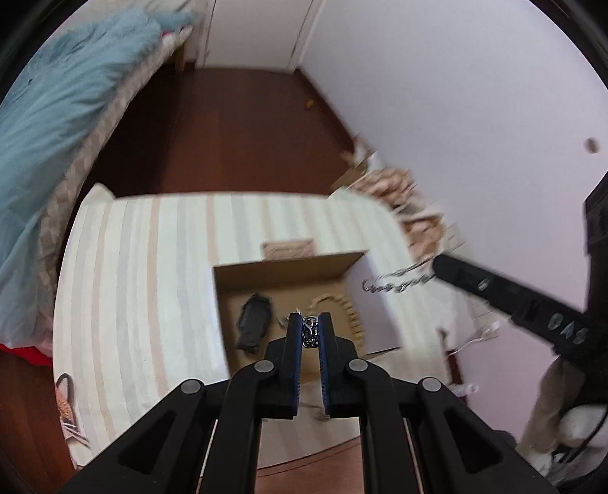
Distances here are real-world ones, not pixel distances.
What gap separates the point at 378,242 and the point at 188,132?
116.1 cm

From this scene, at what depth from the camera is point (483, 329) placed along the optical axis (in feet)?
2.07

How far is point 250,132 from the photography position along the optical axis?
1.17m

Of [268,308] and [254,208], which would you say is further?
[254,208]

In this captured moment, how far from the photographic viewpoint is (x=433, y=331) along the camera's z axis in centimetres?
33.1

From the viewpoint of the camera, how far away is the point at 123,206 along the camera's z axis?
27.8 centimetres

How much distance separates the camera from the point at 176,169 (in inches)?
35.68

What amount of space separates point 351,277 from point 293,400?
0.821 ft

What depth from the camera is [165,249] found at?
0.27m

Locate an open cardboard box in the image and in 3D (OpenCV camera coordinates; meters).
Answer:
(244, 271), at (-0.060, 0.024, 0.235)

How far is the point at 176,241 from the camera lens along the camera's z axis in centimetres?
28.3

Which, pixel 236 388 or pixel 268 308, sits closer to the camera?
pixel 236 388

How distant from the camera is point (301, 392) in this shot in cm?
23.6

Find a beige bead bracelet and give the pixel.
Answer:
[351,309]

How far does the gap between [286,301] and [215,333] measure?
9.5 centimetres

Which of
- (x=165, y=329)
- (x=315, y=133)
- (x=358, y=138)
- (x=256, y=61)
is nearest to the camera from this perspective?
(x=165, y=329)

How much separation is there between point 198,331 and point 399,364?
268 millimetres

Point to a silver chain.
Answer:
(311, 331)

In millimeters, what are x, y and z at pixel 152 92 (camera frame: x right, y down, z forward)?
(-1091, -1129, 1178)

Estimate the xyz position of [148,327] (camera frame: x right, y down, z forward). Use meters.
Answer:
(-0.180, 0.090, 0.219)

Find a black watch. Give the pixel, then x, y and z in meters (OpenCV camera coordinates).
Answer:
[253, 322], at (-0.048, 0.071, 0.213)

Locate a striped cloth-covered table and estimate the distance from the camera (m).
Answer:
(143, 273), 0.247 m
